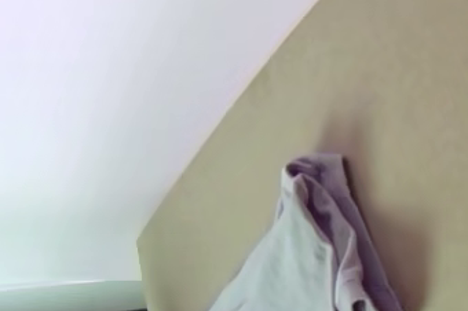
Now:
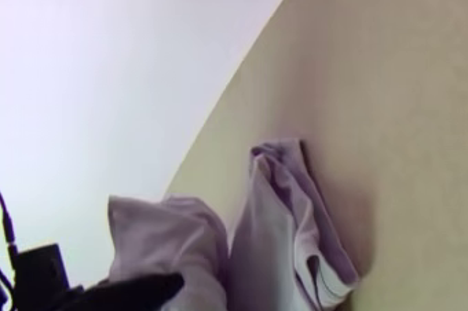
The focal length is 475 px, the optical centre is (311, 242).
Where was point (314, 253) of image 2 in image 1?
[360, 297]
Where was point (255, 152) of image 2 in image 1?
[291, 170]
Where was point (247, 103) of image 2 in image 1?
[276, 106]
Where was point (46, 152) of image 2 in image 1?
[52, 144]
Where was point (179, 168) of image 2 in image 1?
[194, 161]
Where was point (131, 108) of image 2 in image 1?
[146, 101]
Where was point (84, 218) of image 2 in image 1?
[91, 206]
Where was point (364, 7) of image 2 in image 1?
[424, 25]
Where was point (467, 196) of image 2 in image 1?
out of view
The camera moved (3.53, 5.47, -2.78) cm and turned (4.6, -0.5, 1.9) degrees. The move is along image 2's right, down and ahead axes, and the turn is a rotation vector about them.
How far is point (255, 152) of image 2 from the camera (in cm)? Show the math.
In image 1: (291, 170)
Lens distortion: small
Corrected for the turn = (291, 170) rotated by (-4.6, 0.5, -1.9) degrees = (294, 209)
Shift in y = 209 - 152 = 57 px
Pixels from centre = 209 - 242 = -33 px
Depth = (focal length * move down - pixels from centre * move ahead) / shift = (475 * 5.47 - (-33) * (-2.78)) / 57 = (2598.25 - 91.74) / 57 = 2506.51 / 57 = 44.0 cm
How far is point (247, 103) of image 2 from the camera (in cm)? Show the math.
In image 1: (276, 106)
Lens distortion: too large to triangulate
Estimated depth ~ 50.7 cm
